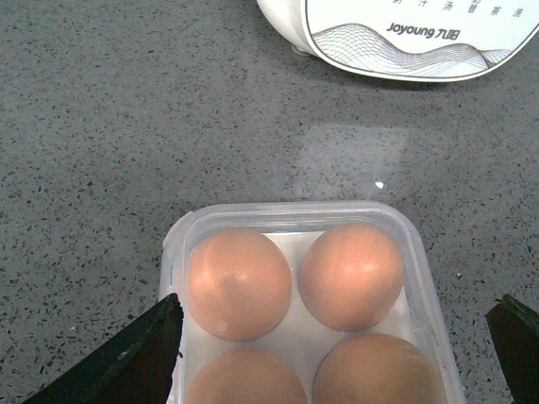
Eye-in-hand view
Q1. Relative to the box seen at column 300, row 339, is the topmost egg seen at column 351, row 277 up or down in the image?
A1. Up.

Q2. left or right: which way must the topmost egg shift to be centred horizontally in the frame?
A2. Left.

